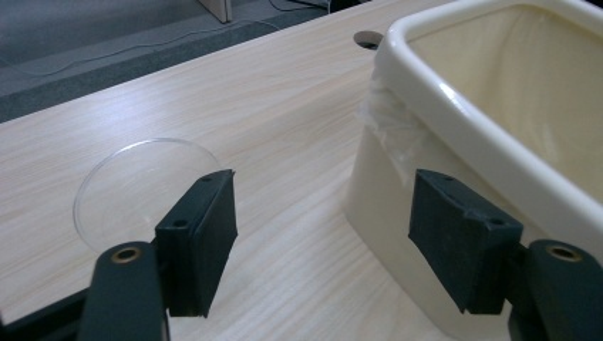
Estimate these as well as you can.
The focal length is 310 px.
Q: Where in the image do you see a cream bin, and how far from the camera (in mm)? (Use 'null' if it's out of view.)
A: (455, 149), 124 millimeters
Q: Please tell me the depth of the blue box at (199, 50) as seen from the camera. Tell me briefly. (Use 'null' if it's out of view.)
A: null
